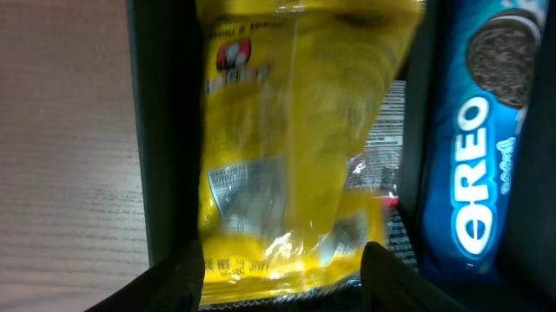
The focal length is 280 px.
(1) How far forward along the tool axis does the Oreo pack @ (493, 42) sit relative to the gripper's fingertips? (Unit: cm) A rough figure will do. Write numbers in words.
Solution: Seven centimetres
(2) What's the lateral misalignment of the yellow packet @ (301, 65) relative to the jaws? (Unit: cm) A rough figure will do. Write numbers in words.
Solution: Right by one centimetre
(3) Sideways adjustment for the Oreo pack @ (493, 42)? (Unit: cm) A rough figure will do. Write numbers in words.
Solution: Right by ten centimetres
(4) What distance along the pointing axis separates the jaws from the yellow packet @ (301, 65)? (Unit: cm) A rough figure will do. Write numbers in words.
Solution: Five centimetres
